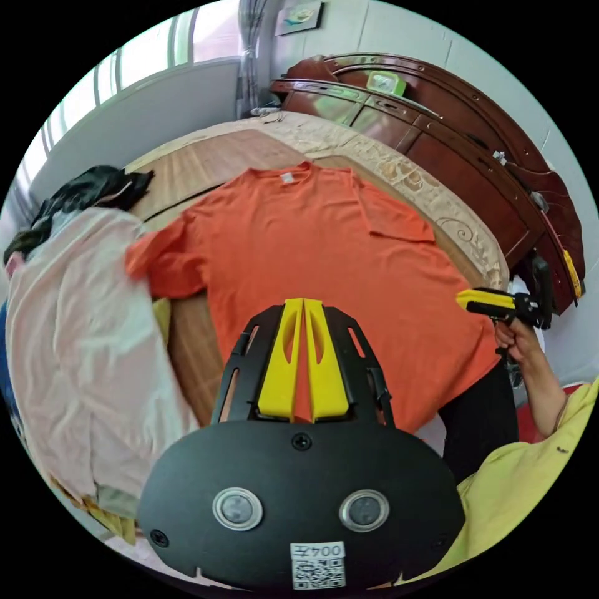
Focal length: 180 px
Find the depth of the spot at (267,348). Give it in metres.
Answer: Approximately 0.084 m.
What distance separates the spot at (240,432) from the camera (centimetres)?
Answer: Maybe 4.7 cm.
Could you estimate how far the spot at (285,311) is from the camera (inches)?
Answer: 4.3 in, roughly.
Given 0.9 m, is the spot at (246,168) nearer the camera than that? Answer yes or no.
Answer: Yes.
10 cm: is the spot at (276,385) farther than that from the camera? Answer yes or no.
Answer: No.
